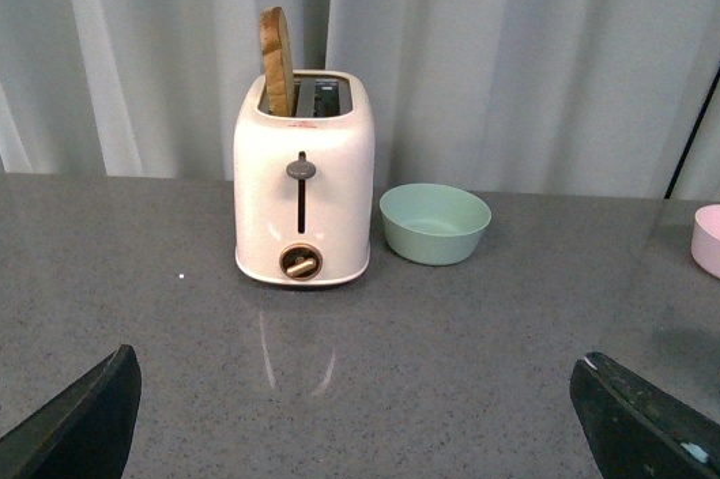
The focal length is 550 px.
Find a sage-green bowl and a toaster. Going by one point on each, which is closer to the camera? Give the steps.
Sage-green bowl: pixel (429, 215), depth ≈ 65.2 cm
Toaster: pixel (301, 165), depth ≈ 43.7 cm
Compare the depths: 43.7 < 65.2
Answer: toaster
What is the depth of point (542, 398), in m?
0.419
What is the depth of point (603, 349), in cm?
46.8
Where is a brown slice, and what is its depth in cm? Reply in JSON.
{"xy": [274, 29], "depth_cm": 48.2}
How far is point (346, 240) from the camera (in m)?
0.496
